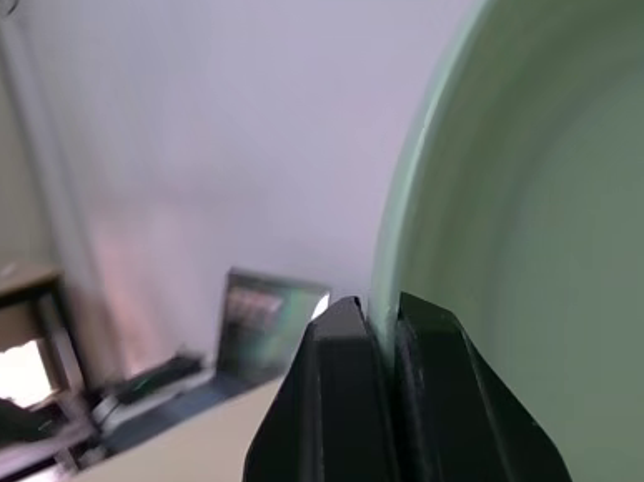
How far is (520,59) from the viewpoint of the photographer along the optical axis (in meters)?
0.112

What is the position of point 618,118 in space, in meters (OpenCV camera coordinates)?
(0.058, -0.024, 0.130)

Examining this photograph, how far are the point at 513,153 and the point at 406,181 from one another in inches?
1.73

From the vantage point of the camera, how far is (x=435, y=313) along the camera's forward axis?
0.082 m

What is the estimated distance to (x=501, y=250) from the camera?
0.392 feet

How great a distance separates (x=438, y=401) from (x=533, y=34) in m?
0.070

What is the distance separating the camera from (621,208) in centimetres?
13.2

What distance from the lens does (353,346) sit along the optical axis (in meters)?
0.076

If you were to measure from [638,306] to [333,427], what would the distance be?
0.305 ft

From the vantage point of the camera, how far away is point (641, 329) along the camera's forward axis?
0.135m

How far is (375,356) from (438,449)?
14mm

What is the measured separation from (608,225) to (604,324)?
0.020 metres

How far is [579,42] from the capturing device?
0.120 meters

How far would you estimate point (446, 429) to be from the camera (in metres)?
0.067

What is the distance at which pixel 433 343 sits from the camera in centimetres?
7.7

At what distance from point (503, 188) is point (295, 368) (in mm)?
61

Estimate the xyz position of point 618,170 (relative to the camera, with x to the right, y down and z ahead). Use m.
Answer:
(0.059, -0.014, 0.131)

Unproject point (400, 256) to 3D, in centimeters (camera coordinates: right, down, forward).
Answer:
(1.0, 0.2, 8.4)
